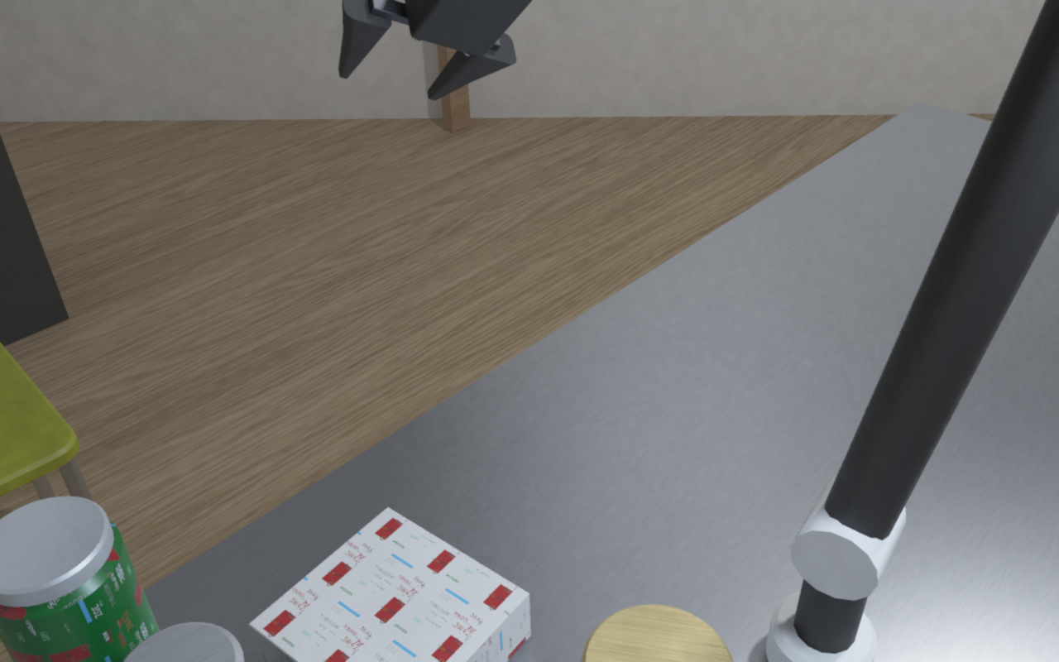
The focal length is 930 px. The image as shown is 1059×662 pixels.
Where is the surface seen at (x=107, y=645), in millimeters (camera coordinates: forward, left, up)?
(578, 261, -195)

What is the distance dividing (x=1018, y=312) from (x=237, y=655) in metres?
0.848

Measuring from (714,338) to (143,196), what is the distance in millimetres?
2632

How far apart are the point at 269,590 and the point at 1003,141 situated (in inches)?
22.84

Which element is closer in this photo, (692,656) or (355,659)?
(692,656)

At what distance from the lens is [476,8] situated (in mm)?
522

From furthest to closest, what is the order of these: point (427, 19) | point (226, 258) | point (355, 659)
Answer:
point (226, 258)
point (355, 659)
point (427, 19)

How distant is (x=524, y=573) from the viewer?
0.722m

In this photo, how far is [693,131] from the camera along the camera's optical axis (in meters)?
3.430

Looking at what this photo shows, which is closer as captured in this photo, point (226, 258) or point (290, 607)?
point (290, 607)

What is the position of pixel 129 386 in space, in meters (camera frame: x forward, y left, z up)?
(2.282, 0.977, -0.134)

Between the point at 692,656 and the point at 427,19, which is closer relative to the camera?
the point at 692,656

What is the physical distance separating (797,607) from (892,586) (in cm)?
12.3

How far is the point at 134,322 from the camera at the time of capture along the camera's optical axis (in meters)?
2.504

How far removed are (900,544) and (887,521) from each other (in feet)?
0.722

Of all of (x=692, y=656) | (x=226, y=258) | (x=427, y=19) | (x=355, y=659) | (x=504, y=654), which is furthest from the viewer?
(x=226, y=258)

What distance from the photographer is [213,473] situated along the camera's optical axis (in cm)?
202.8

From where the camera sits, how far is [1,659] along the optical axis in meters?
1.657

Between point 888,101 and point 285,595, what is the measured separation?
3383 mm

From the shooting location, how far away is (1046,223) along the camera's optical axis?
1.351 feet

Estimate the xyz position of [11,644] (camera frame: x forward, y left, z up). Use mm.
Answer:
(558, 309, -187)

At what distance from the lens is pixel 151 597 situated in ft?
2.327

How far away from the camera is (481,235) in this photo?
284.4 centimetres
